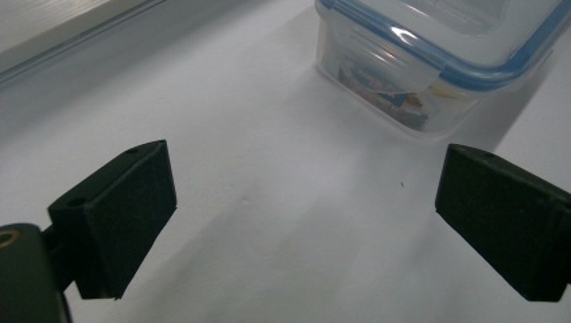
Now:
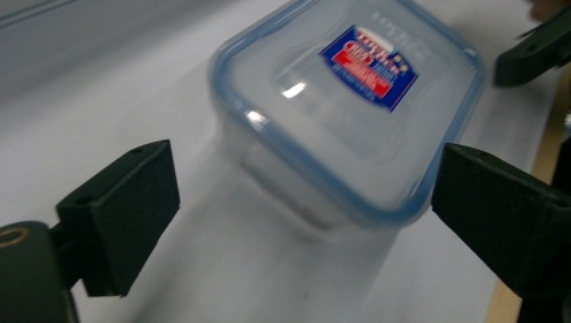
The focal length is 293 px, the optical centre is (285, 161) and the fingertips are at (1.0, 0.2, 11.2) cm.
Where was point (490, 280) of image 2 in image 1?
out of view
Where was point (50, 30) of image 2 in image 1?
out of view
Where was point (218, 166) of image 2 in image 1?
[318, 84]
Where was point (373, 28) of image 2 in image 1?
out of view
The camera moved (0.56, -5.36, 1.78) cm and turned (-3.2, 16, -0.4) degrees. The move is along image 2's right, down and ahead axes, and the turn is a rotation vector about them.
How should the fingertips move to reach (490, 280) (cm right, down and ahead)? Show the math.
Same point in image 1: out of view, so can't triangulate
Depth by eye ≈ 15.0 cm
Right of the camera ≈ 10.6 cm
Down from the camera ≈ 6.2 cm
Offset = (right, down, depth) - fingertips = (10.6, 6.2, 15.0) - (1.0, 0.2, 11.2) = (9.6, 6.0, 3.8) cm
Between the fingers? no
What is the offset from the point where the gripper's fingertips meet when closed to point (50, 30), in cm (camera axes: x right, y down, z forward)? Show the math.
Same point in image 1: out of view, so can't triangulate
Depth by eye ≈ 14.7 cm
Right of the camera ≈ -11.9 cm
Down from the camera ≈ -6.7 cm
Offset = (right, down, depth) - fingertips = (-11.9, -6.7, 14.7) - (1.0, 0.2, 11.2) = (-12.9, -6.9, 3.5) cm
Between the fingers? no
